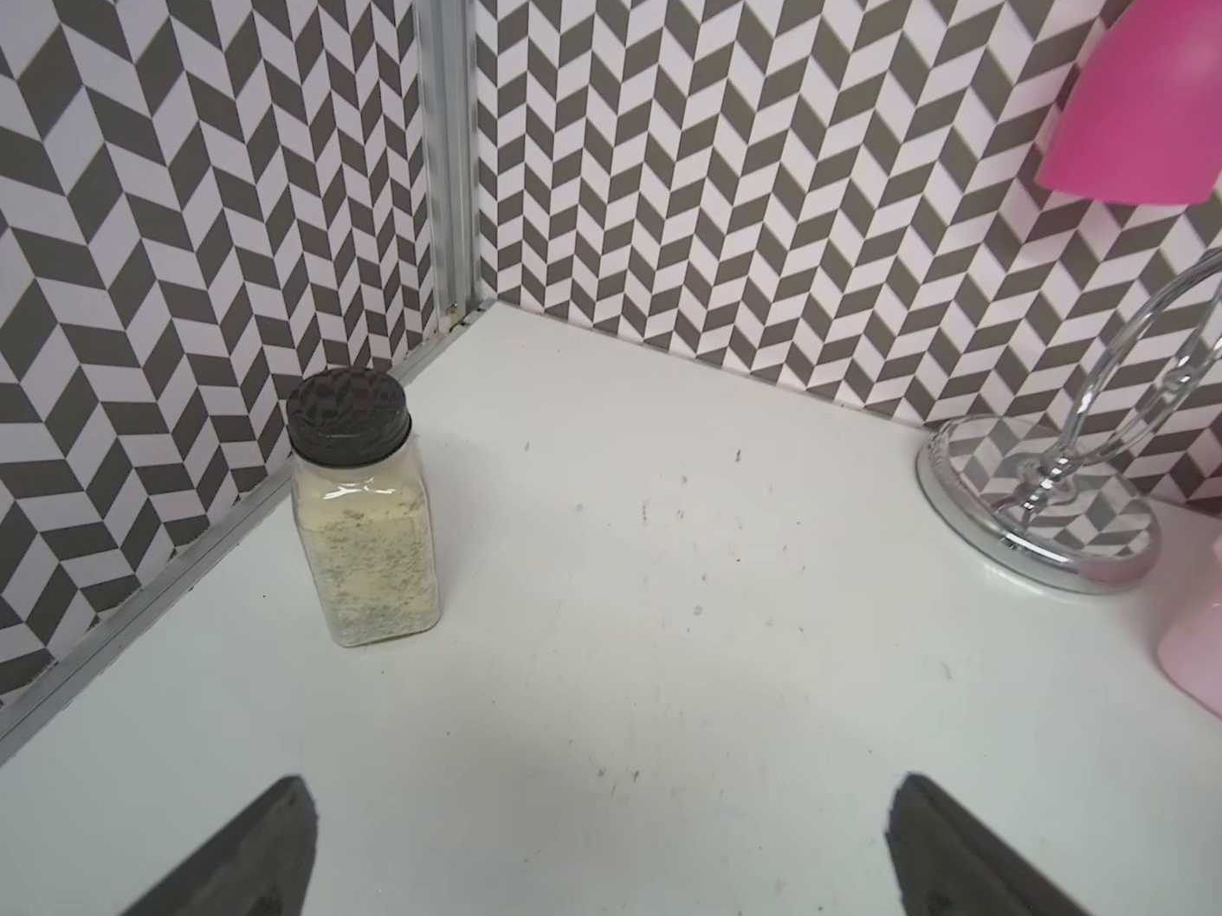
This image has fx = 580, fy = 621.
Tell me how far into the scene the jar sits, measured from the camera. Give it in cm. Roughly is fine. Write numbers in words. Twenty-three centimetres.
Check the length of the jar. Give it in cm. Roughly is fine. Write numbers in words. Twelve centimetres.
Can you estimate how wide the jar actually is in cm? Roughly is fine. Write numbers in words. Five centimetres.
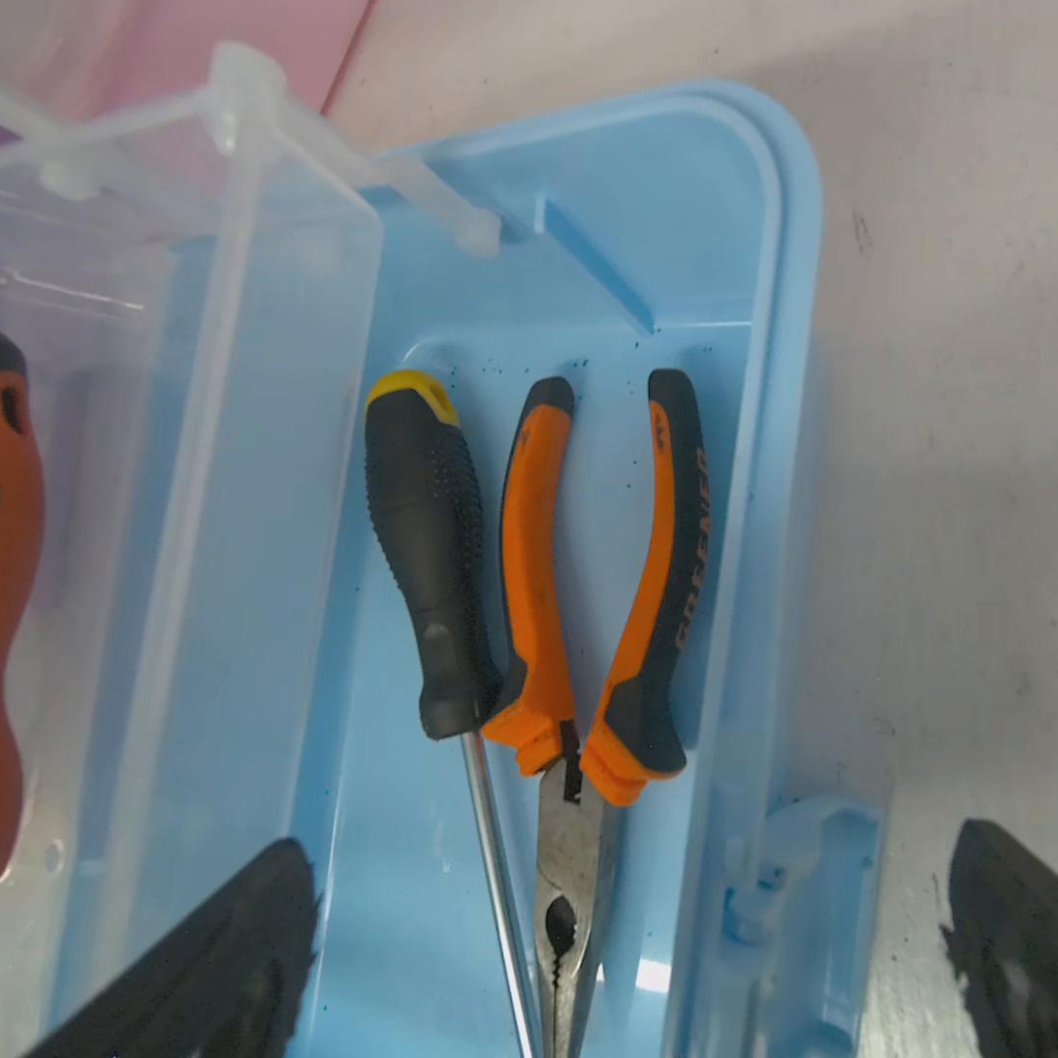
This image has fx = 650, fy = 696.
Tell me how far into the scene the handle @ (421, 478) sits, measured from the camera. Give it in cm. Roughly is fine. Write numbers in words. Eighteen centimetres.
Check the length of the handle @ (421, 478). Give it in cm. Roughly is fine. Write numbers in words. Ten centimetres.
